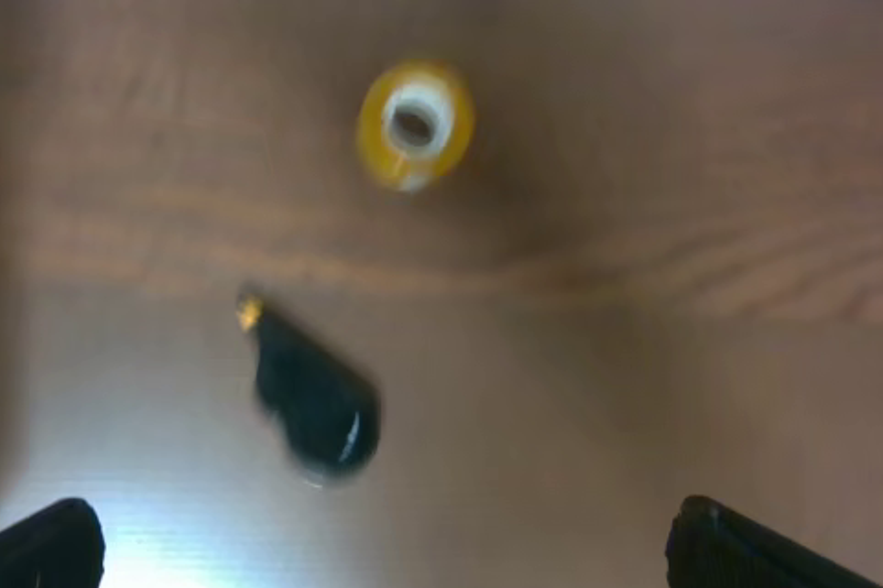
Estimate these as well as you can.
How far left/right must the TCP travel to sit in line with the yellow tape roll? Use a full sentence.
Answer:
Lining my fingers up with the yellow tape roll takes a sideways move of 0.02m right.
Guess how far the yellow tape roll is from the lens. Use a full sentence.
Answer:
The range from the camera to the yellow tape roll is 0.30m.
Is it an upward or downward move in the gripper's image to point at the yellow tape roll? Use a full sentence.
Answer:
Judging by the wrist camera, the tool tip reaches alignment with the yellow tape roll by moving up.
